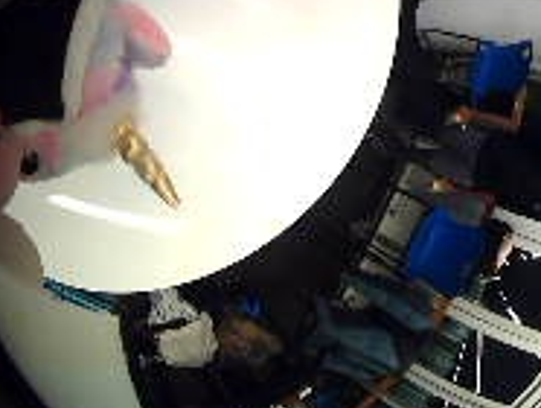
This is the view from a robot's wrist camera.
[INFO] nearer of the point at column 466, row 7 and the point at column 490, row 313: the point at column 466, row 7
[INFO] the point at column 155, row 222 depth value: 35.5 centimetres
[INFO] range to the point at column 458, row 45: 106.0 centimetres
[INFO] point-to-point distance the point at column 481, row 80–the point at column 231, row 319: 201.2 centimetres
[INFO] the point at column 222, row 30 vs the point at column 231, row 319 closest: the point at column 222, row 30
